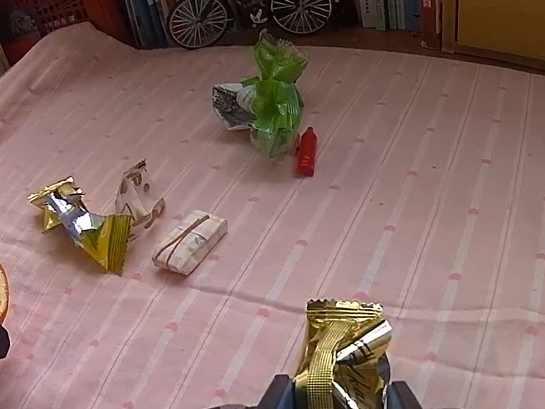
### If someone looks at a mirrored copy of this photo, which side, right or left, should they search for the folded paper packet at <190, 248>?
Right

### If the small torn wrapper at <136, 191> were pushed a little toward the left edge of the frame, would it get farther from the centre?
Yes

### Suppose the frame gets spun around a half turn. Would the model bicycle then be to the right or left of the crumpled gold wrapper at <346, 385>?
Right

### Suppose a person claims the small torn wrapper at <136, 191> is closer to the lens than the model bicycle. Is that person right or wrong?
Right

